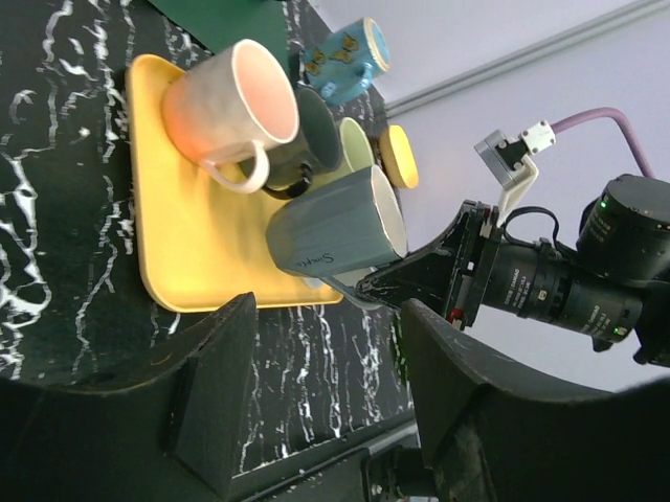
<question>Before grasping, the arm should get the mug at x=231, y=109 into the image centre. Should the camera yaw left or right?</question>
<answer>Left</answer>
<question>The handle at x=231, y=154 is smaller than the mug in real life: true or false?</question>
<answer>True</answer>
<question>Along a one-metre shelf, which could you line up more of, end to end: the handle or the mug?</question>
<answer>The handle</answer>
